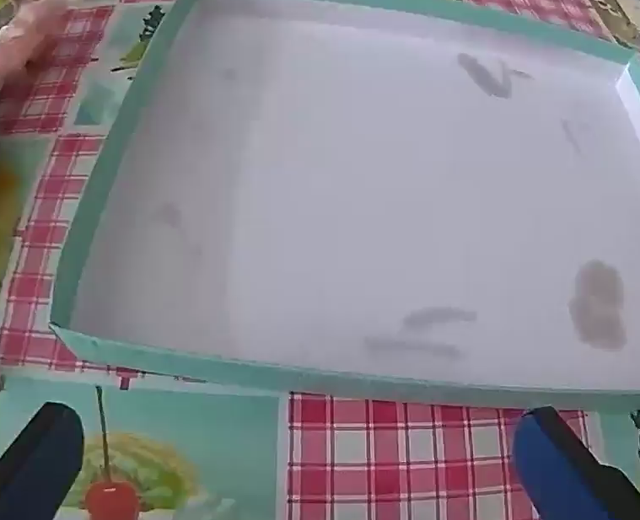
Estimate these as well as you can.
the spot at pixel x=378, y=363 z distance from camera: 19 cm
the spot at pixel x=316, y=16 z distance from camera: 29 cm
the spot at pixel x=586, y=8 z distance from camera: 36 cm
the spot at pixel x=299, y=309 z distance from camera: 20 cm
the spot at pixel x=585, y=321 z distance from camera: 21 cm
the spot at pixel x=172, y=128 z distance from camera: 24 cm
